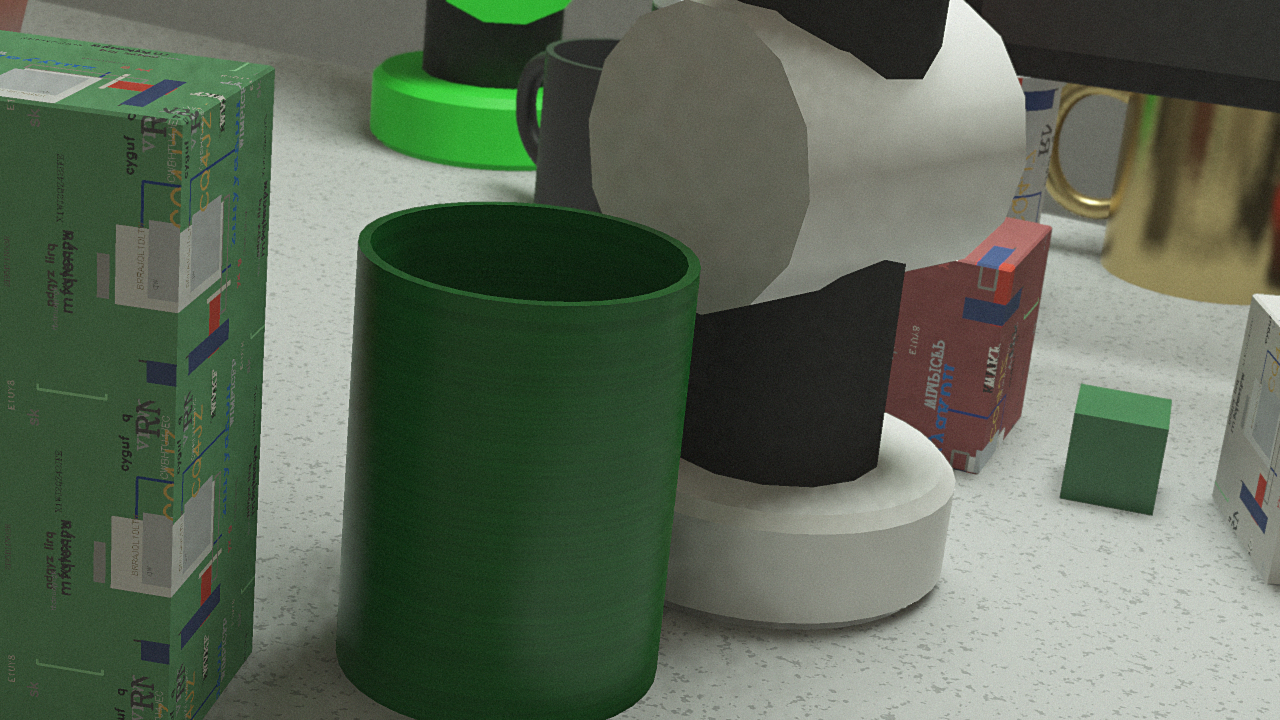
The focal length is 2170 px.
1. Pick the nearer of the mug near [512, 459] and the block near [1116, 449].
the mug
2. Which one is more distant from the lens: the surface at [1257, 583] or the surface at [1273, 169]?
the surface at [1273, 169]
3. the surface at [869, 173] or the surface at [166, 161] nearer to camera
the surface at [166, 161]
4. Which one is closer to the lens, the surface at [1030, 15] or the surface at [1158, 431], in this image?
the surface at [1158, 431]
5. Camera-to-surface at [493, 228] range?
roughly 57.3 cm
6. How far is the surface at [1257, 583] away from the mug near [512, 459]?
roughly 27.2 cm
